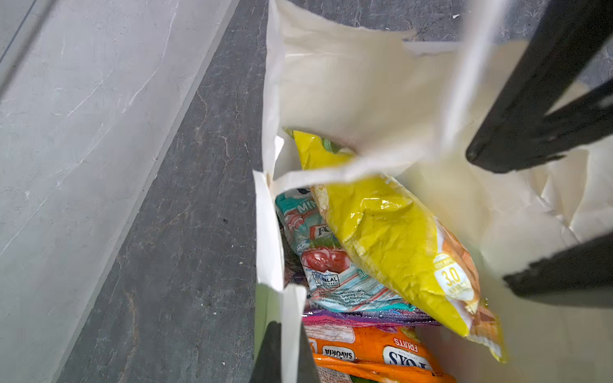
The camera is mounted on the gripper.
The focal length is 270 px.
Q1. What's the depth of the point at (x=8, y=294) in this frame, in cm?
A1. 35.0 centimetres

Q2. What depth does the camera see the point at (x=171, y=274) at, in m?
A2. 0.404 metres

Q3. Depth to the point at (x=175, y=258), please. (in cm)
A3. 40.9 centimetres

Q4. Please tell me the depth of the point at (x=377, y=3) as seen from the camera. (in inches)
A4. 16.3 inches

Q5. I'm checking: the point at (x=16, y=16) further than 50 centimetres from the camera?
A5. nope

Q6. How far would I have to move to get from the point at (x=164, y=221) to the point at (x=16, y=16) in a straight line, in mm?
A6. 294 millimetres

